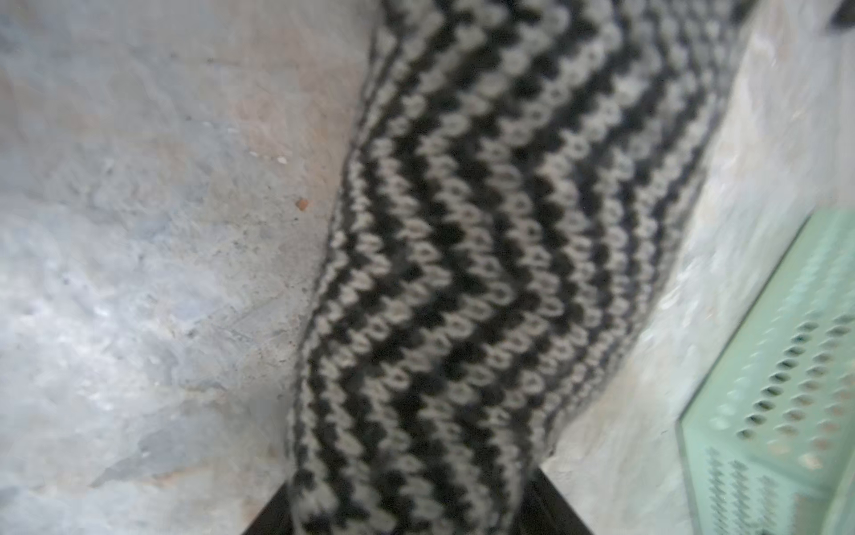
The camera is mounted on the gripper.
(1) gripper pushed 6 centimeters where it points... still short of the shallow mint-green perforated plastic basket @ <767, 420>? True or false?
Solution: True.
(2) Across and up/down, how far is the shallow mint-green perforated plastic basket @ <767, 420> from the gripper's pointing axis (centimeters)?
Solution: Move 25.8 centimeters to the right and 10.2 centimeters down.
